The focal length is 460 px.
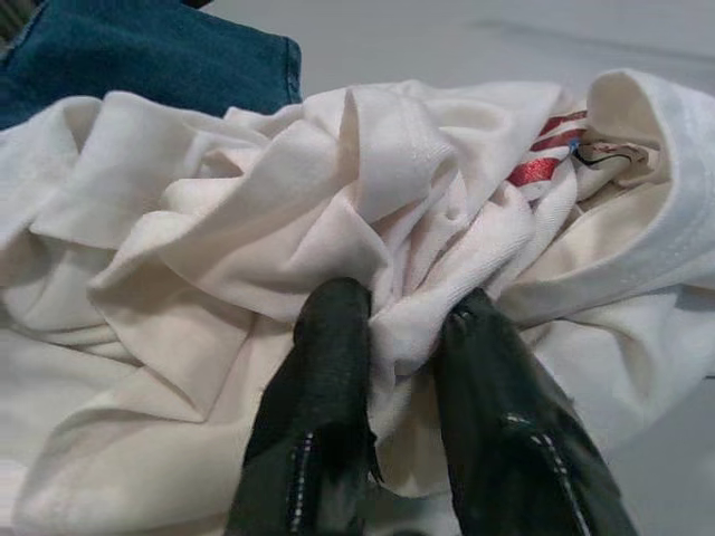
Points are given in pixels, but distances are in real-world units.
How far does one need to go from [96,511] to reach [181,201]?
0.066 m

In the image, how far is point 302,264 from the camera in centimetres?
9.4

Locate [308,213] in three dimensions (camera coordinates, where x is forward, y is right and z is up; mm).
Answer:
(96, -12, 11)

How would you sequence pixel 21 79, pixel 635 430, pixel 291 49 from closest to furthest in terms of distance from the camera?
pixel 635 430, pixel 21 79, pixel 291 49

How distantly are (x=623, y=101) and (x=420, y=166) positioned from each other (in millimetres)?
55

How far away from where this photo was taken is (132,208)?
0.115 meters

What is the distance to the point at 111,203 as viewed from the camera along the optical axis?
0.113 m

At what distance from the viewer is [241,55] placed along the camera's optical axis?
214 mm

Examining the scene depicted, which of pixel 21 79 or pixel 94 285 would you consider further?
pixel 21 79

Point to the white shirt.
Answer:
(369, 190)

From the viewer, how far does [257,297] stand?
3.95 inches

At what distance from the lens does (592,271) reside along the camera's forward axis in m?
0.090

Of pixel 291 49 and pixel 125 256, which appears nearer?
pixel 125 256

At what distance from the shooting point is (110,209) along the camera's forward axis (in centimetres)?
11.2

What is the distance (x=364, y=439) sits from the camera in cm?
6.4

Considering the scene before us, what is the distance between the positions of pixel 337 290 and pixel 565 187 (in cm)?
6.0

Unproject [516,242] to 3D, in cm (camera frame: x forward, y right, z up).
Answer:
(9.5, 3.2, 0.5)

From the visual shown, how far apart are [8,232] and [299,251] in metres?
0.072
